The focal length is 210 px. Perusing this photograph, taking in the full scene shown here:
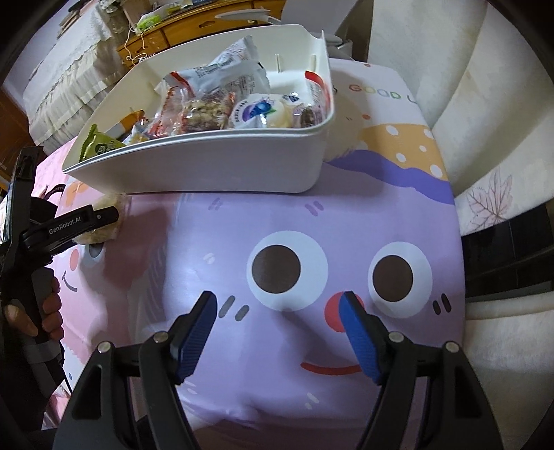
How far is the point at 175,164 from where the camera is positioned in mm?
149

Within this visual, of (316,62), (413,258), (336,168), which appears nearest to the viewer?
(413,258)

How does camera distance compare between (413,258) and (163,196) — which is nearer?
(413,258)

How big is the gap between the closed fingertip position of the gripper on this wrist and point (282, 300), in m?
0.040

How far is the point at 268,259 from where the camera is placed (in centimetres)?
17.8

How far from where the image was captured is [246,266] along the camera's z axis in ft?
0.584

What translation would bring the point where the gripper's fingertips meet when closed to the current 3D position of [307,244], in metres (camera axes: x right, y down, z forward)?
(0.024, -0.032, 0.049)

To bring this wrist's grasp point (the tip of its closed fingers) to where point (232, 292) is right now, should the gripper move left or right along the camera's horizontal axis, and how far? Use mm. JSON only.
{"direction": "left", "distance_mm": 39}

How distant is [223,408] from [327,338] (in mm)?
116

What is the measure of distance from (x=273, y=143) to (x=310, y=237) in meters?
0.089

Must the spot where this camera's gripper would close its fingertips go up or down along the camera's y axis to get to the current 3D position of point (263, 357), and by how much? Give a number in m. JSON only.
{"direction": "down", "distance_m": 0.060}

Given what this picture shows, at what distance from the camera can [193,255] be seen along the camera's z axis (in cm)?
18.6

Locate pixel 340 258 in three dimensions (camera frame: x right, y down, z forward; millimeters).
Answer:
(52, 17, 171)

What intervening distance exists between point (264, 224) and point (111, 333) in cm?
21.9

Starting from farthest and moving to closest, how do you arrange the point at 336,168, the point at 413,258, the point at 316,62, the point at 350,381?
the point at 316,62, the point at 336,168, the point at 413,258, the point at 350,381

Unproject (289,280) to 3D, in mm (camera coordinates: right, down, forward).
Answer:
(9, 34, 171)

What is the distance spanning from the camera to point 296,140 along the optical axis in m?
0.111

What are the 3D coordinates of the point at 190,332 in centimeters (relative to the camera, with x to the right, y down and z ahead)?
(-3.8, 4.1, 8.0)

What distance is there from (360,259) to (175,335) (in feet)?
0.488

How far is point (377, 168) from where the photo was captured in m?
0.193

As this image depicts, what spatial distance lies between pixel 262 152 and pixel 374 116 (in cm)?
18.6

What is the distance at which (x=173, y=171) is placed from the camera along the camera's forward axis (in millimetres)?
161

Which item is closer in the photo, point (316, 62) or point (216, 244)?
point (216, 244)

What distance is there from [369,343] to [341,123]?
23.2 cm

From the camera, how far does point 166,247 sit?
0.192 meters

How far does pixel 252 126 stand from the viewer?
6.93 inches

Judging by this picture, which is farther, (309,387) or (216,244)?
(216,244)
